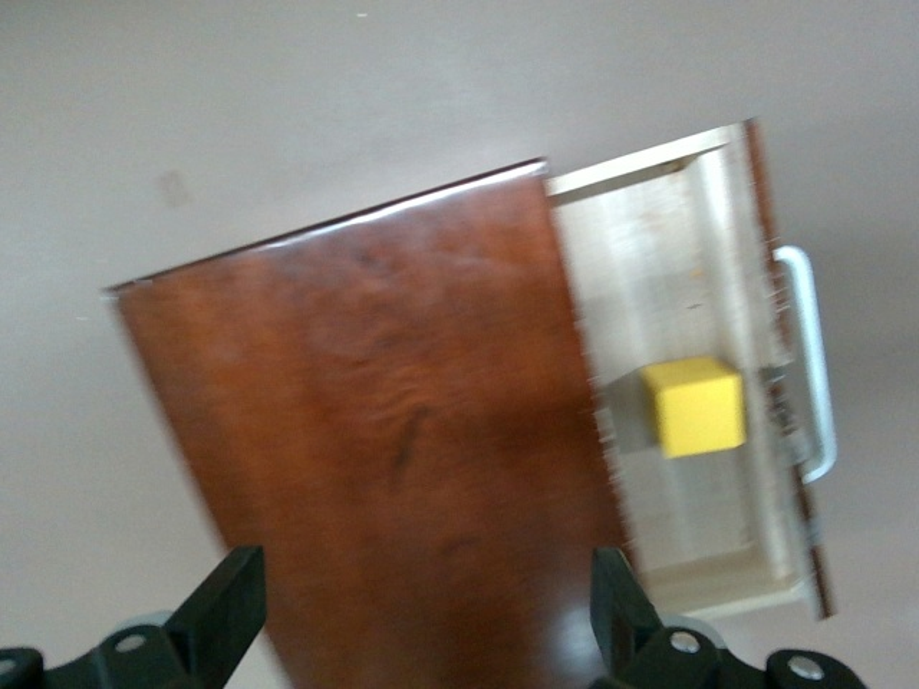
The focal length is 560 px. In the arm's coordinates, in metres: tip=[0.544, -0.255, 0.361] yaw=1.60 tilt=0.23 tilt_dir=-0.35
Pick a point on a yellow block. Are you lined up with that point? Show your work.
Yellow block: pixel (697, 394)
Where the gripper would land: (469, 377)
Gap right in the image: about 0.141 m
Gap up in the image: about -0.026 m
Image right, in the arm's axes = (cos(yaw), sin(yaw)) = (cos(1.60), sin(1.60)) = (-0.029, 1.000)
Image up, in the arm's axes = (-sin(yaw), cos(yaw)) = (-1.000, -0.029)
Move = gap right * image right + gap up * image up = 0.141 * (-0.029, 1.000) + (-0.026) * (-1.000, -0.029) = (0.022, 0.142) m
New position = tip + move = (0.544, -0.255) + (0.022, 0.142) = (0.566, -0.113) m
Distance to move = sqrt(0.022^2 + 0.142^2) = 0.144 m
Lined up (within 0.02 m)? 0.144 >= 0.02, so no
